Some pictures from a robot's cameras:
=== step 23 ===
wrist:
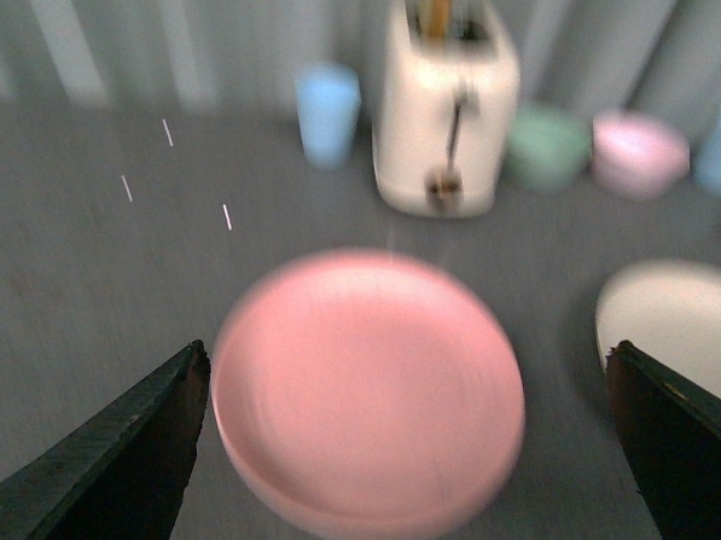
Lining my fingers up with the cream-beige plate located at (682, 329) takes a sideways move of 11 inches right.
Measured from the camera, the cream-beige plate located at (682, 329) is 17 inches away.
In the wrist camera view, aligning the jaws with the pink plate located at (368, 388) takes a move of 0 inches left and 8 inches down.
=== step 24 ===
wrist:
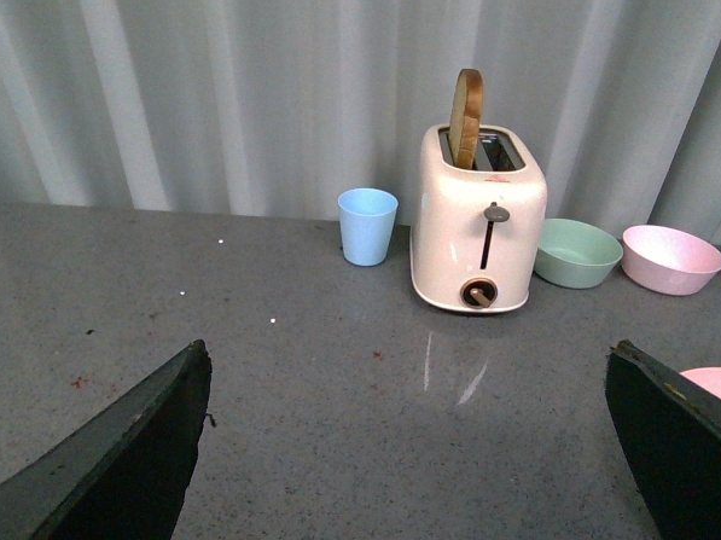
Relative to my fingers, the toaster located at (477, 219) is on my right.
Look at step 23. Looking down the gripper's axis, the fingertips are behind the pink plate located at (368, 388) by 8 inches.
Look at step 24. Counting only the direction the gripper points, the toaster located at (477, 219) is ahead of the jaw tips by 14 inches.
